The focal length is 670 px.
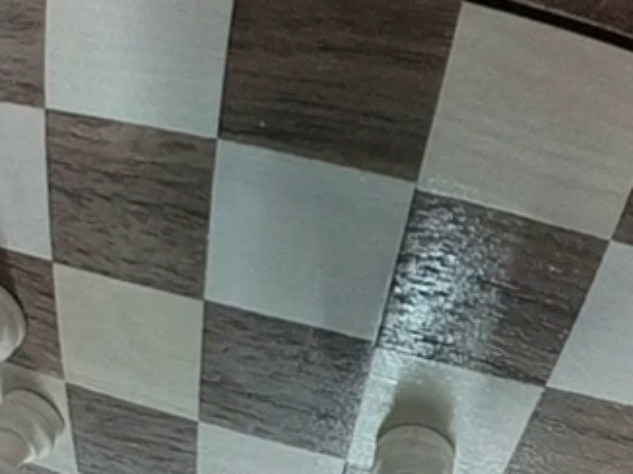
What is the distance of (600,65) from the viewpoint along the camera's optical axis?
0.273 feet

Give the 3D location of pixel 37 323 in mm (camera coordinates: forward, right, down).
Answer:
(127, -57, 16)

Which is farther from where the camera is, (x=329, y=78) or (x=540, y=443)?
(x=540, y=443)

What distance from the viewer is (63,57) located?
0.099 meters

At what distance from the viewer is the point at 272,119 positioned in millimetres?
97

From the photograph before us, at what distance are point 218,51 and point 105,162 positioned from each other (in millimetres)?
28

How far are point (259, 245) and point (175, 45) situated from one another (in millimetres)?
34

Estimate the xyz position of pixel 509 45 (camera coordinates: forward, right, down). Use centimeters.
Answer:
(8.5, 2.5, -2.6)

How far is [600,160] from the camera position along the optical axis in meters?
0.089

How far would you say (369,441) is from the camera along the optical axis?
123 millimetres

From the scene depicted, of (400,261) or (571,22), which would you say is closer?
(571,22)

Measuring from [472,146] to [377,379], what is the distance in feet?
0.150

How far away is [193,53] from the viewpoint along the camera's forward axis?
0.311ft

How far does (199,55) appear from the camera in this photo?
0.095m

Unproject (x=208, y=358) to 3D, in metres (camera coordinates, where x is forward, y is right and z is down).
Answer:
(0.121, -0.020, 0.022)

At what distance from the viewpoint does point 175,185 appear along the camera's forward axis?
106 millimetres

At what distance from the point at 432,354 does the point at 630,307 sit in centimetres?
3.4

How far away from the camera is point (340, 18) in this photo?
88mm

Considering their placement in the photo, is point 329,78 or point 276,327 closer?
point 329,78

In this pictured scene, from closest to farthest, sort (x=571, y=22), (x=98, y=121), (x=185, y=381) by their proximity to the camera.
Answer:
(x=571, y=22), (x=98, y=121), (x=185, y=381)

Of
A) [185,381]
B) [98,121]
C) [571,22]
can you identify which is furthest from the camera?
[185,381]

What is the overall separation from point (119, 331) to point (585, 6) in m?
0.097

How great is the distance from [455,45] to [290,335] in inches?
2.21
